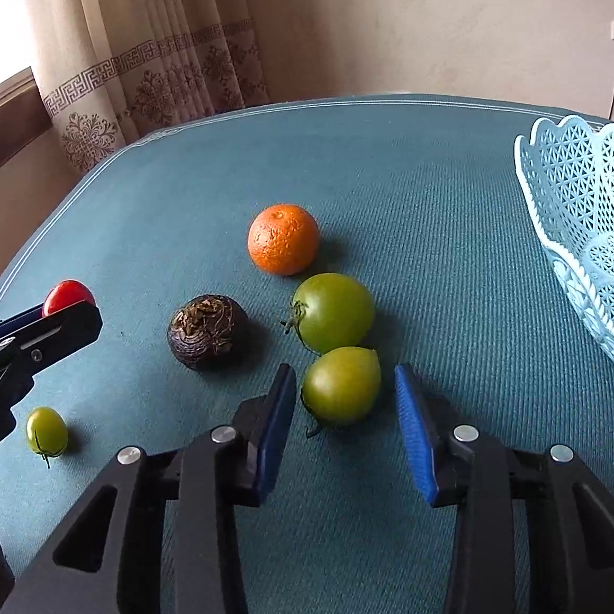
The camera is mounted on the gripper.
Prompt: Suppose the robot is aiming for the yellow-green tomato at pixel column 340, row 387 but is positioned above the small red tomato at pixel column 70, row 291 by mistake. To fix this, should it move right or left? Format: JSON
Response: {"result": "right"}

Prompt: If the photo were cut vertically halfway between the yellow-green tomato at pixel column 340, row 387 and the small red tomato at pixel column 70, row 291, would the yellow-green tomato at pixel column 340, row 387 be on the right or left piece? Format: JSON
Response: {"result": "right"}

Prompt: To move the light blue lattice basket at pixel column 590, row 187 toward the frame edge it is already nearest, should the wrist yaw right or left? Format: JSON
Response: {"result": "left"}

